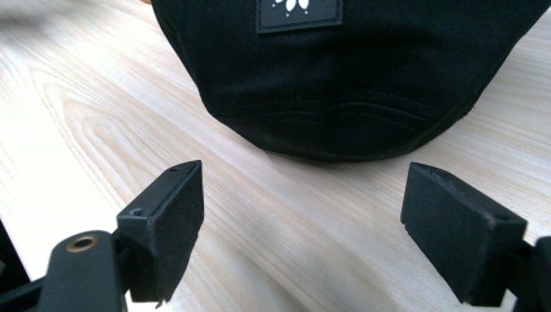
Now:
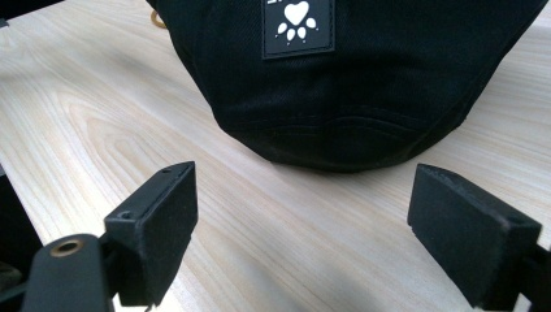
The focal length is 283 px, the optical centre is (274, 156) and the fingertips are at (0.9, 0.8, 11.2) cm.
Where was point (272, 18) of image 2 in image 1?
out of view
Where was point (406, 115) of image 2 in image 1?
[417, 101]
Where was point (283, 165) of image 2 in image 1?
[278, 155]
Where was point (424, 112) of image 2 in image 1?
[439, 99]
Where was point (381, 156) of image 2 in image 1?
[387, 147]
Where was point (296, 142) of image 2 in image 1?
[294, 130]
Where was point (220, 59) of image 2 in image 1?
[206, 32]
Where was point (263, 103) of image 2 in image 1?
[257, 85]
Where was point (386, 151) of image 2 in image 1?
[393, 142]
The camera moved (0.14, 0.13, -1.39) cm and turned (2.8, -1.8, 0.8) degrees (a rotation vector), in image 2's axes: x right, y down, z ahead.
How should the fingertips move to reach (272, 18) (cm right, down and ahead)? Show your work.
Same point in image 1: out of view, so can't triangulate
Estimated depth ≈ 11.3 cm
Right of the camera = (x - centre x) × depth / focal length = (272 - 274) × 11.3 / 283 = -0.1 cm
Down from the camera = (y - centre y) × depth / focal length = (18 - 156) × 11.3 / 283 = -5.5 cm
Offset = (right, down, depth) - fingertips = (-0.1, -5.5, 11.3) - (0.9, 0.8, 11.2) = (-1.0, -6.3, 0.1) cm
Would the fingertips close on that exact spot? no
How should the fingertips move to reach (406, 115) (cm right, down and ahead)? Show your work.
Same point in image 1: (417, 101)
Lens distortion: small
Corrected for the turn = (417, 101) rotated by (-2.8, 1.8, -0.8) degrees = (426, 112)
Shift in x = 426 - 406 = 20 px
Pixels from centre = 426 - 274 = 152 px
Depth = (focal length × move right - pixels from centre × move ahead) / shift = (283 × 0.14 - 152 × (-1.39)) / 20 = (39.62 - (-211.28)) / 20 = 250.9 / 20 = 12.5 cm
Right of the camera = (x - centre x) × depth / focal length = (406 - 274) × 12.5 / 283 = 5.8 cm
Down from the camera = (y - centre y) × depth / focal length = (115 - 156) × 12.5 / 283 = -1.8 cm
Offset = (right, down, depth) - fingertips = (5.8, -1.8, 12.5) - (0.9, 0.8, 11.2) = (4.9, -2.6, 1.3) cm
Would the fingertips close on that exact spot? no
